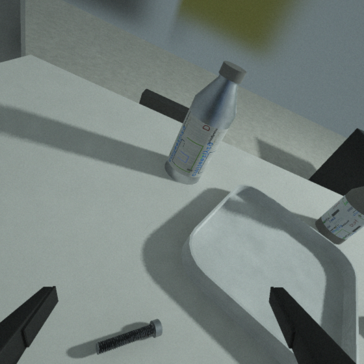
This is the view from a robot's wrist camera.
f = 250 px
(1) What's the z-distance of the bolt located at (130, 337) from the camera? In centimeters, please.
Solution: 18.4 cm
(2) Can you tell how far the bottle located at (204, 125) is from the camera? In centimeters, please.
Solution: 30.4 cm
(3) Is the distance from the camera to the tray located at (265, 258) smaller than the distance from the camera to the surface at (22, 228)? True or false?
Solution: False
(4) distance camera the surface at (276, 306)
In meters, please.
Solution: 0.109 m
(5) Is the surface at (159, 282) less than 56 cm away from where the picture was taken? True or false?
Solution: True
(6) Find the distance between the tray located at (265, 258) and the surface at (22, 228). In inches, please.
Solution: 10.7 in
